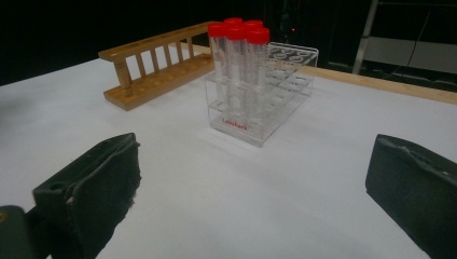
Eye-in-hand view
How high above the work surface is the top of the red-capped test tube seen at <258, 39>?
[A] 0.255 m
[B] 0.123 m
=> [B] 0.123 m
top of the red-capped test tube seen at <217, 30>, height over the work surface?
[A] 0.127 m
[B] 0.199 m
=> [A] 0.127 m
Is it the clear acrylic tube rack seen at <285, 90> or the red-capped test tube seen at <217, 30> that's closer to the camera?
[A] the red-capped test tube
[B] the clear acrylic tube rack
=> [A] the red-capped test tube
